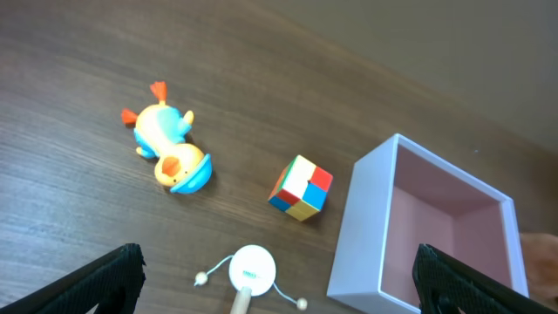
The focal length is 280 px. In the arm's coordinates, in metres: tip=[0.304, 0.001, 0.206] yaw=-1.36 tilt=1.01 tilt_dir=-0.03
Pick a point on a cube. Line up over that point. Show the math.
Cube: pixel (299, 193)
Spot straight below the gripper: (198, 293)
Error right in the image ~ 0.089 m
Error up in the image ~ 0.101 m
Image right, in the arm's axes = (cos(yaw), sin(yaw)) = (cos(-1.36), sin(-1.36)) = (0.209, -0.978)
Image up, in the arm's axes = (-sin(yaw), cos(yaw)) = (0.978, 0.209)
Move = error right * image right + error up * image up = 0.089 * (0.209, -0.978) + 0.101 * (0.978, 0.209) = (0.117, -0.066) m
New position = tip + move = (0.304, 0.001) + (0.117, -0.066) = (0.421, -0.065) m
Length of the move = sqrt(0.117**2 + (-0.066)**2) = 0.134 m
Lined up before the move (within 0.02 m)? 0.134 >= 0.02, so no
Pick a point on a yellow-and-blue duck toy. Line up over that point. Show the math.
Yellow-and-blue duck toy: pixel (183, 167)
Spot straight below the gripper: (198, 293)
Error right in the image ~ -0.035 m
Error up in the image ~ 0.110 m
Image right, in the arm's axes = (cos(yaw), sin(yaw)) = (cos(-1.36), sin(-1.36)) = (0.209, -0.978)
Image up, in the arm's axes = (-sin(yaw), cos(yaw)) = (0.978, 0.209)
Move = error right * image right + error up * image up = -0.035 * (0.209, -0.978) + 0.110 * (0.978, 0.209) = (0.100, 0.057) m
New position = tip + move = (0.304, 0.001) + (0.100, 0.057) = (0.404, 0.058) m
Length of the move = sqrt(0.100**2 + 0.057**2) = 0.115 m
Lined up before the move (within 0.02 m)? 0.115 >= 0.02, so no
